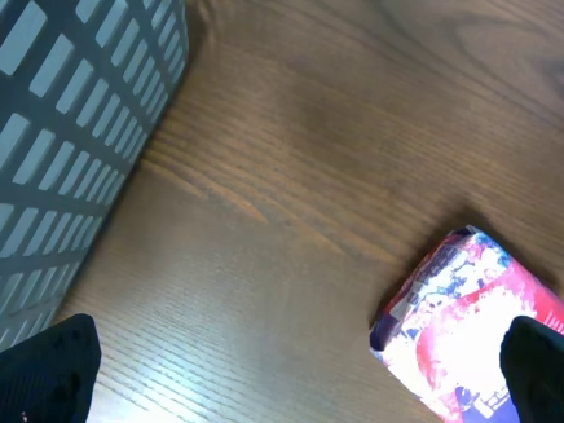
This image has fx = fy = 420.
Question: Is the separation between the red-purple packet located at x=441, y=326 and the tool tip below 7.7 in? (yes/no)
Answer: no

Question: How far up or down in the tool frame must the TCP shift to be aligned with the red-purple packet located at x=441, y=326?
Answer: 6.5 in down

